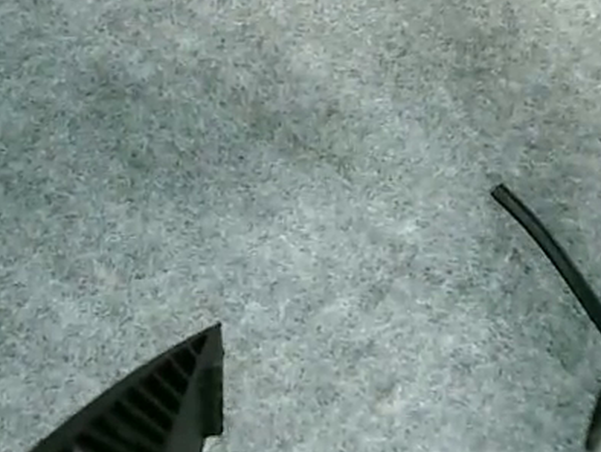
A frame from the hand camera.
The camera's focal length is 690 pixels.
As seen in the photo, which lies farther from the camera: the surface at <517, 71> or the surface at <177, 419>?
The surface at <517, 71>.
